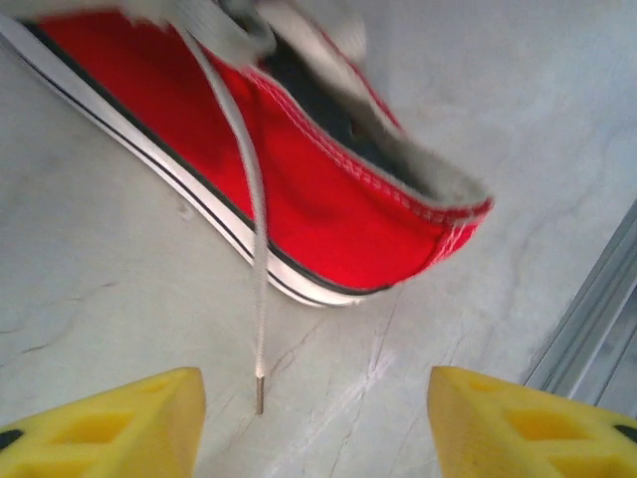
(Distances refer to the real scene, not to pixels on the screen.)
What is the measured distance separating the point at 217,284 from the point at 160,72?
3.04 inches

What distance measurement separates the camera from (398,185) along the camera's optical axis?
0.386 feet

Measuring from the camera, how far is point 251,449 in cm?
14.0

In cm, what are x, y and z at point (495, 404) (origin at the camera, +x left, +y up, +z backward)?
(-3.3, -3.0, -7.1)

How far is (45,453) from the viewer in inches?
2.30

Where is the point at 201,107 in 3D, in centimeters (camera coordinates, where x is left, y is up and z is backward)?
(3.7, 4.4, -12.9)

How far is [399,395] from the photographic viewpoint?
0.170m

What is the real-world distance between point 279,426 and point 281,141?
104 millimetres

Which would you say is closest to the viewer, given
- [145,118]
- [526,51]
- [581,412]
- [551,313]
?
[581,412]

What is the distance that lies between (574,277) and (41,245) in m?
0.279

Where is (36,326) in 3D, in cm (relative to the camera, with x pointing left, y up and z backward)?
(8.9, -2.7, -12.4)

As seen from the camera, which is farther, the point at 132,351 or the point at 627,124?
the point at 627,124

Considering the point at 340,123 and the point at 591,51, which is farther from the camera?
the point at 591,51

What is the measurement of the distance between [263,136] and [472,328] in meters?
0.142

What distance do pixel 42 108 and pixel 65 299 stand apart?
0.072m

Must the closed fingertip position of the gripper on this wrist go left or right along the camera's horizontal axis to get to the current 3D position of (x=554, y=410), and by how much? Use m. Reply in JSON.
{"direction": "right", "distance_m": 0.043}

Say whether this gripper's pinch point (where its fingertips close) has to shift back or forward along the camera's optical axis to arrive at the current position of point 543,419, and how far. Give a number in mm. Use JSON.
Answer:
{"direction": "back", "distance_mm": 22}

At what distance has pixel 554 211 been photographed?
0.251 m

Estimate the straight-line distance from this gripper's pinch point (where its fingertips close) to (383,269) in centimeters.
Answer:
5.6

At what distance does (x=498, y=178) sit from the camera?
0.237 m

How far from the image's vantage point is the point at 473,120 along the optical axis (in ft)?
0.796

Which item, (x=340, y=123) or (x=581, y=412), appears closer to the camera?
(x=581, y=412)

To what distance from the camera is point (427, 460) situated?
0.546ft

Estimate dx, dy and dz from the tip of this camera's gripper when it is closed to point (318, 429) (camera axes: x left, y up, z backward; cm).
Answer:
(-0.2, -3.9, -5.9)

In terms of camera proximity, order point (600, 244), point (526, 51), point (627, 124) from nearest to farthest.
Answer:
point (600, 244)
point (526, 51)
point (627, 124)

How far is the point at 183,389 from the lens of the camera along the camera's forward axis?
3.16 inches

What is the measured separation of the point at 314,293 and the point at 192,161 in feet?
0.207
